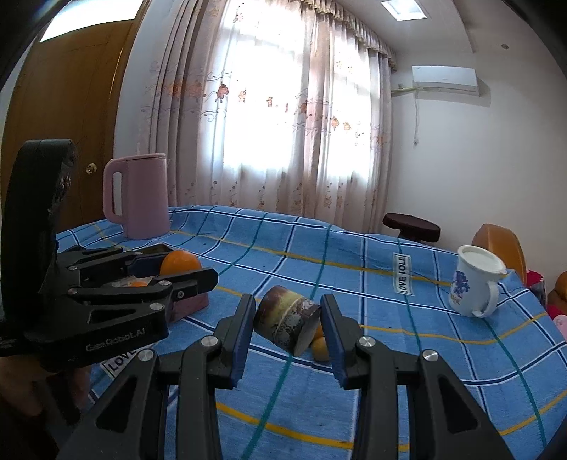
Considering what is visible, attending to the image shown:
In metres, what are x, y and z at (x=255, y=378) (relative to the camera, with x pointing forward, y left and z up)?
(0.171, 0.028, -0.124)

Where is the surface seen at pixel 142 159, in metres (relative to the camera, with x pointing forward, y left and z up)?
(0.409, 0.341, 0.201)

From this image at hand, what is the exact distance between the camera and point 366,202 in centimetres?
209.2

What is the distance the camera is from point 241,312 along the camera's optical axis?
9.8cm

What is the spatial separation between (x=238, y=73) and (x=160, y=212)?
1.054m

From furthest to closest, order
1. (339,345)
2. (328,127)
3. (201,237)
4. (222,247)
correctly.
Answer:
(328,127), (201,237), (222,247), (339,345)

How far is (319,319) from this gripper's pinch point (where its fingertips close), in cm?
2.3

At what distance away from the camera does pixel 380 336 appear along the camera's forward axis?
0.227m

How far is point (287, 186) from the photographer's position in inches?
59.07

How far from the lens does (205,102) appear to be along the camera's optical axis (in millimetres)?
971

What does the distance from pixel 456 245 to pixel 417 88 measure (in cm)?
185.1

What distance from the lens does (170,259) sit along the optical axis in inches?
6.06

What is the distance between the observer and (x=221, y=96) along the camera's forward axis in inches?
38.49

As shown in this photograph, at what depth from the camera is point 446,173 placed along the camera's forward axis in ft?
5.798

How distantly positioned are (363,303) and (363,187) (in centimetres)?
196.0

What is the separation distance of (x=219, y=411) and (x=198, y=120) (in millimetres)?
1221

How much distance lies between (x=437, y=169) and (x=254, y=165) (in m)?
1.939

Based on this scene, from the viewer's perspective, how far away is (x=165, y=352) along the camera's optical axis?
180mm

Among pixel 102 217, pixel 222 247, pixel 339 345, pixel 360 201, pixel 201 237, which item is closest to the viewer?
pixel 339 345

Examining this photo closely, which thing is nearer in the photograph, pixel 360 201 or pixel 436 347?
pixel 436 347

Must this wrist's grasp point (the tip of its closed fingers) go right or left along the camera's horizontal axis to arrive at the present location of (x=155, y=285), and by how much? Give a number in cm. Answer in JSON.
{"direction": "left", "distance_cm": 7.7}

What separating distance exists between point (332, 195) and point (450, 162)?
1430 mm

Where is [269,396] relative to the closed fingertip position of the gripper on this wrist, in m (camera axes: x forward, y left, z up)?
(0.025, 0.016, -0.095)

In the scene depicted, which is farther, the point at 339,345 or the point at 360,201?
the point at 360,201

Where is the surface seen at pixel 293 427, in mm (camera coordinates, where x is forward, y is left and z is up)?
(124, -6, -144)

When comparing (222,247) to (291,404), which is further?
(222,247)

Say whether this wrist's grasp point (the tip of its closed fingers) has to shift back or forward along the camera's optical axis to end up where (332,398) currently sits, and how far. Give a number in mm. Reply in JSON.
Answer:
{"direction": "forward", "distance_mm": 22}
